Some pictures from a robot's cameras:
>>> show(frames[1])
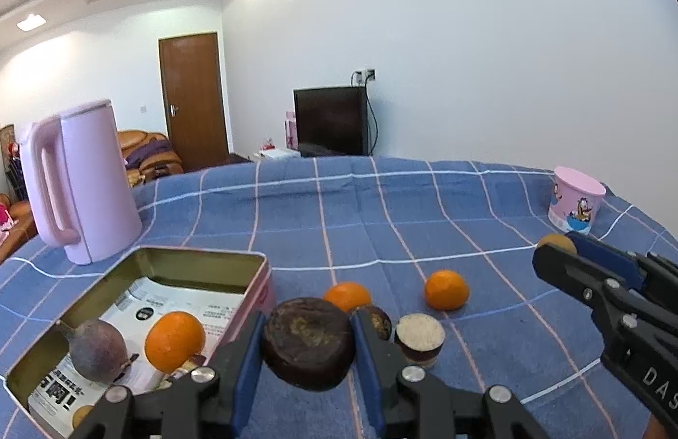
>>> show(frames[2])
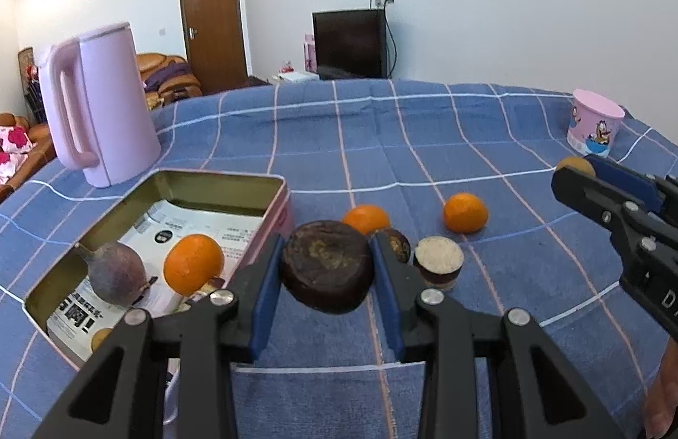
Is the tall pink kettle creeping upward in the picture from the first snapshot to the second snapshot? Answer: yes
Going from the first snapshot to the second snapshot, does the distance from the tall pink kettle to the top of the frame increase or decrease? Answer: decrease
